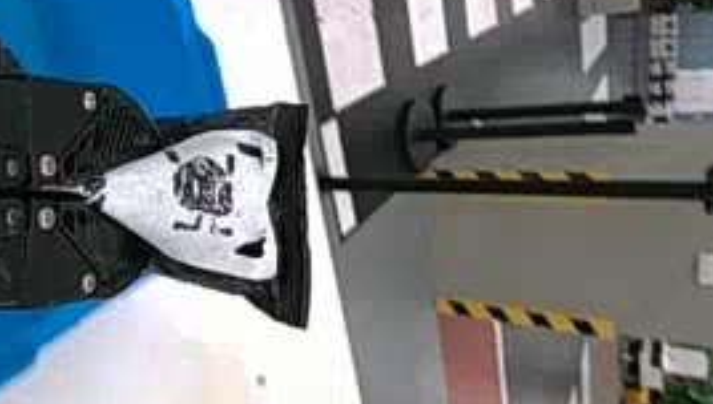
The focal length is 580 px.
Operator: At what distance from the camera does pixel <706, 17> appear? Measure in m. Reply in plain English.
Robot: By my estimate, pixel <706, 17> is 10.75 m from the camera.
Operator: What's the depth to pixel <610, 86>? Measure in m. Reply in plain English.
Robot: The camera's distance to pixel <610, 86> comes out to 8.31 m.
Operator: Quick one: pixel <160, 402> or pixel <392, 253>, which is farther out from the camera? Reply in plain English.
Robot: Between pixel <392, 253> and pixel <160, 402>, the more distant from the lens is pixel <392, 253>.
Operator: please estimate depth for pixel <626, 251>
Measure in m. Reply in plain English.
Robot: In camera coordinates, pixel <626, 251> has a depth of 2.30 m.
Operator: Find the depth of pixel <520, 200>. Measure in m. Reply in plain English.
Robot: In this image, the depth of pixel <520, 200> is roughly 2.44 m.
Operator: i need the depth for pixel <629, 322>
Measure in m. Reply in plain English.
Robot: In this image, the depth of pixel <629, 322> is roughly 2.40 m.
